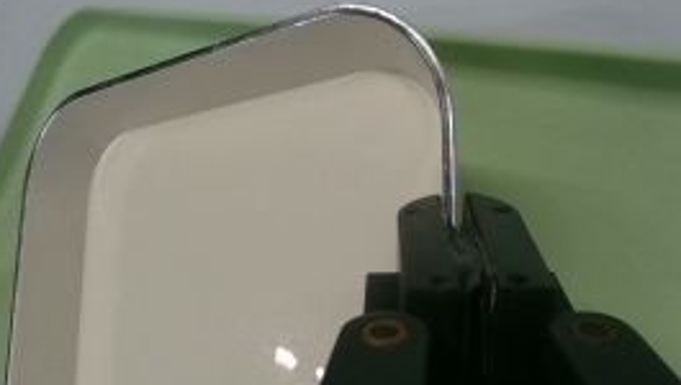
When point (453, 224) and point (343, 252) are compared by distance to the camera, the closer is point (453, 224).
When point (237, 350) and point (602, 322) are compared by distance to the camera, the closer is point (602, 322).
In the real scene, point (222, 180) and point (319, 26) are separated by 2.5 in, point to point.
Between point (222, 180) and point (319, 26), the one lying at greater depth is point (222, 180).
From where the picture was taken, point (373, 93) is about 6.6 in away.
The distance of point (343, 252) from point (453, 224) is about 2.6 in.
